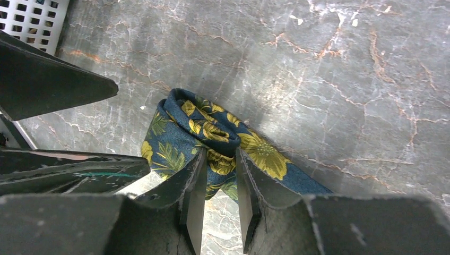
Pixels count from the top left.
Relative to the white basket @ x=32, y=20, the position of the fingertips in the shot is lower.
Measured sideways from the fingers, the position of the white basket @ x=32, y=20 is 18.6 cm left.
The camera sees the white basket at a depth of 22.3 cm.
